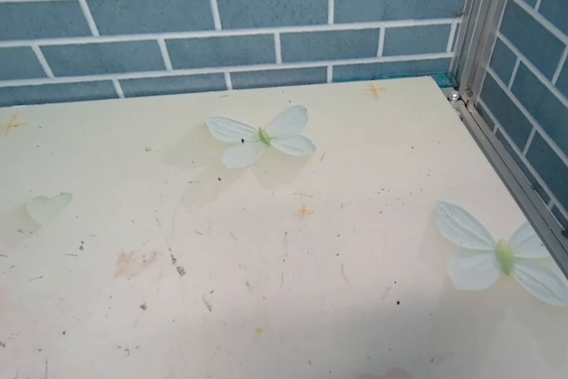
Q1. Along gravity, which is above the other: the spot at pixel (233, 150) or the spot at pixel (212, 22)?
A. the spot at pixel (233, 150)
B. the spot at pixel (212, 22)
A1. B

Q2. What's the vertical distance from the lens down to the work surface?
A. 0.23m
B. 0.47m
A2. A

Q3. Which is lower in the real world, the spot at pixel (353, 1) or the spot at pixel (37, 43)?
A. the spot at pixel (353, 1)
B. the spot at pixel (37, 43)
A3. B

